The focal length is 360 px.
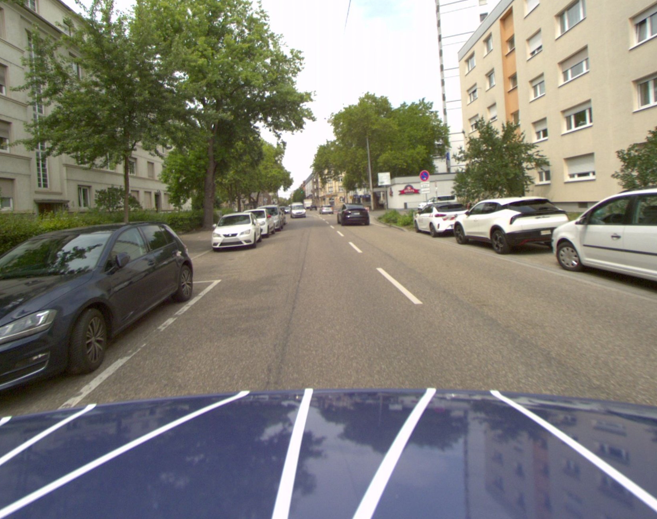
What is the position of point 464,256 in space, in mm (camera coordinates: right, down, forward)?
(3656, -118, 10154)

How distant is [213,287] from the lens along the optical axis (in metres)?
7.88

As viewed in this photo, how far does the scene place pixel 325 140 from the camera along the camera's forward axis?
63.5m

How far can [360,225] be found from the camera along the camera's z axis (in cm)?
2209

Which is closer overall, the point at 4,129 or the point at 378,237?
the point at 378,237

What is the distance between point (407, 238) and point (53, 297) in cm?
1283

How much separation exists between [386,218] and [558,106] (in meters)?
12.0

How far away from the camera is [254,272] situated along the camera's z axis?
30.6 ft

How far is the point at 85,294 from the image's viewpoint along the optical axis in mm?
3695

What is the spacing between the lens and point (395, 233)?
17238 mm

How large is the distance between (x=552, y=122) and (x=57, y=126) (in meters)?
25.3

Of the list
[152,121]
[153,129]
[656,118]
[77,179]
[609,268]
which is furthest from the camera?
[77,179]

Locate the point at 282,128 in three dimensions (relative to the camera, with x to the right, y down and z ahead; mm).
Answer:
(-3027, -8393, 22154)

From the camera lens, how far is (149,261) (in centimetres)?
513

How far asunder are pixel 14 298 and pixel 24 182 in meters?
20.7

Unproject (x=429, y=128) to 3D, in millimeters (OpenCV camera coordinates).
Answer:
(15279, -19898, 53743)

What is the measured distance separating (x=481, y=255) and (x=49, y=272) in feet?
31.6

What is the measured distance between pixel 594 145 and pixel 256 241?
58.0ft

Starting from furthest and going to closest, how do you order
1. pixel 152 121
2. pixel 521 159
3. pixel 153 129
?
1. pixel 521 159
2. pixel 152 121
3. pixel 153 129

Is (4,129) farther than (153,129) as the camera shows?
Yes

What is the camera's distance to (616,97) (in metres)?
16.7

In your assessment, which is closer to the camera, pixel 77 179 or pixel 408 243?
pixel 408 243

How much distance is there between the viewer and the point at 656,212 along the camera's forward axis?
19.7 feet
